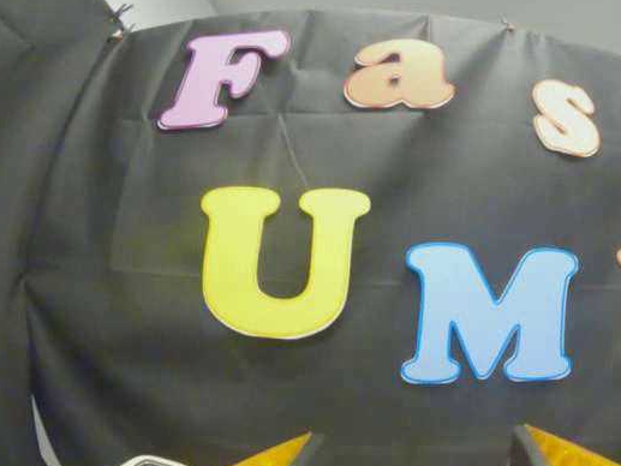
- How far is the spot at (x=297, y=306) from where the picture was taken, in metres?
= 0.556
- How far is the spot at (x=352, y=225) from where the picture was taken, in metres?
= 0.551
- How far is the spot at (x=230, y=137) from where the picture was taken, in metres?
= 0.620
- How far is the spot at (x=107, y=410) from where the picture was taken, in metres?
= 0.635
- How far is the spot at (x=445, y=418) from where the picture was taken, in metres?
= 0.481
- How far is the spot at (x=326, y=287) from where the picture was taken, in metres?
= 0.548
